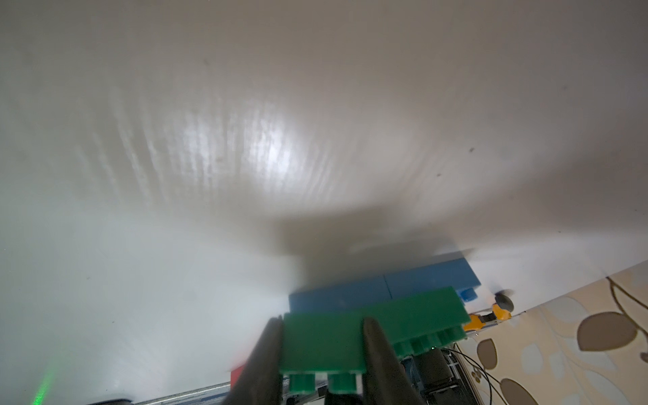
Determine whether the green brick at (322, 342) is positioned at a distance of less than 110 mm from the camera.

Yes

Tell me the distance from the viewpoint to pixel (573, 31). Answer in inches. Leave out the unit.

2.1

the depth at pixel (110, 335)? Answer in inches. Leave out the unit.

4.8

